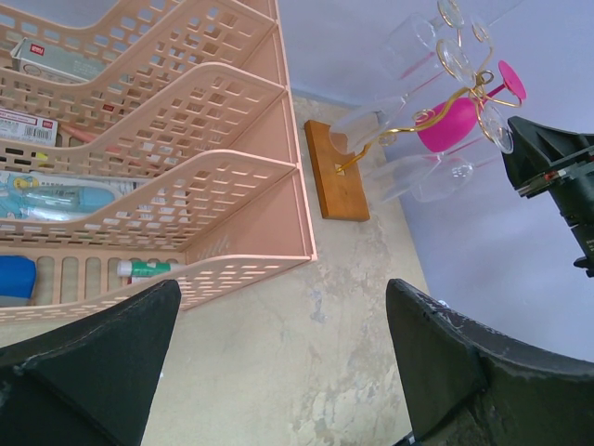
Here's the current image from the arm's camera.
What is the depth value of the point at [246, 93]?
328 mm
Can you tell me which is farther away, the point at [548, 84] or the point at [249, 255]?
the point at [548, 84]
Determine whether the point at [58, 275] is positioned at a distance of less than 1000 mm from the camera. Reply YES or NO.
YES
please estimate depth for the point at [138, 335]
109 mm
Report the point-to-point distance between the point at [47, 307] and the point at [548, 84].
868 mm
